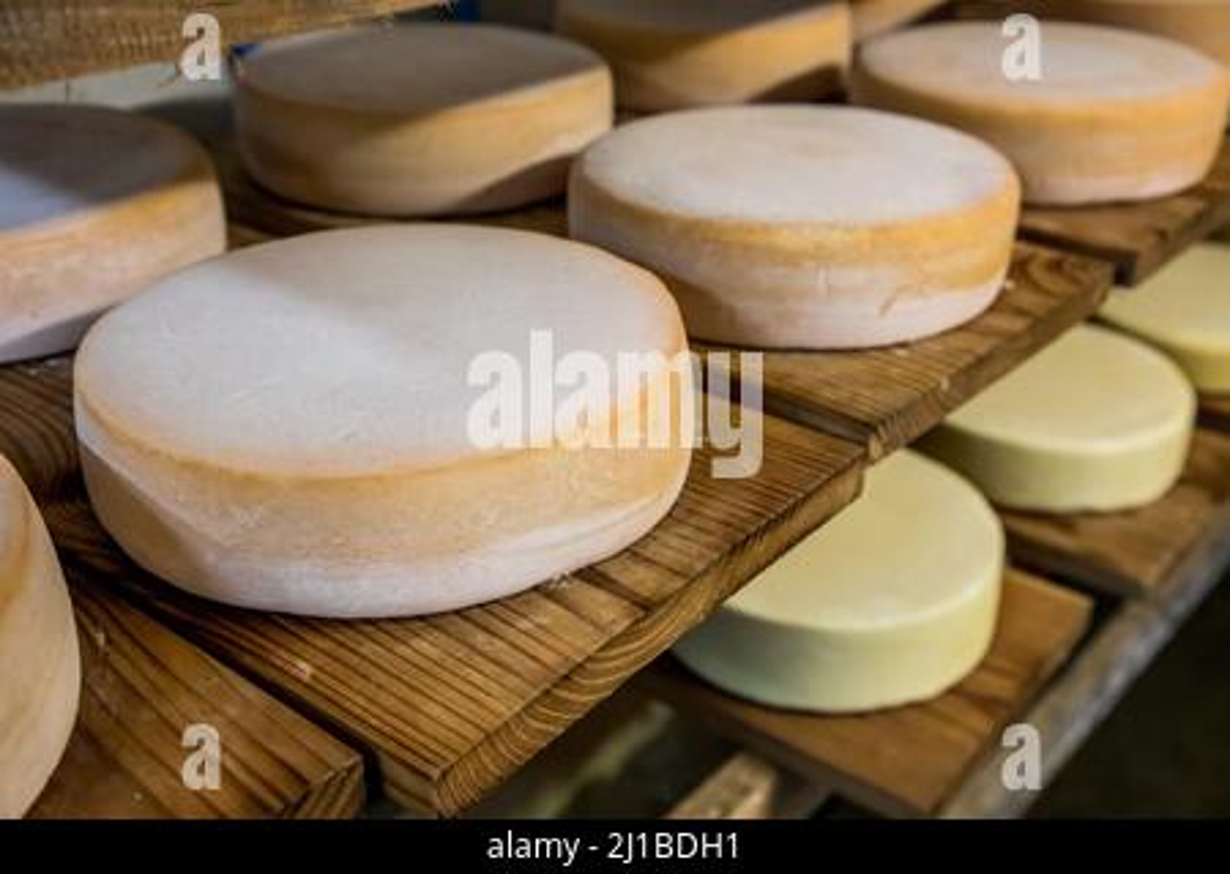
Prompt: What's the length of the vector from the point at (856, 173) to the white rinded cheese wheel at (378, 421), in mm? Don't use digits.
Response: Four hundred thirty-one millimetres.

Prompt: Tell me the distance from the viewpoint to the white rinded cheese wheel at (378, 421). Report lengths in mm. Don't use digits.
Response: Nine hundred seventy-five millimetres.

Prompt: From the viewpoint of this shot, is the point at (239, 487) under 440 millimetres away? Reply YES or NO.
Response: NO.

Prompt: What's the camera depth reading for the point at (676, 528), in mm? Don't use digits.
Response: One thousand seventy-one millimetres.

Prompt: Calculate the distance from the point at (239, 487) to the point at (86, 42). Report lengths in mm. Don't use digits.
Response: Two hundred twenty-one millimetres.

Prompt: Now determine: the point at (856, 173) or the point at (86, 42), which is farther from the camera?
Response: The point at (856, 173).

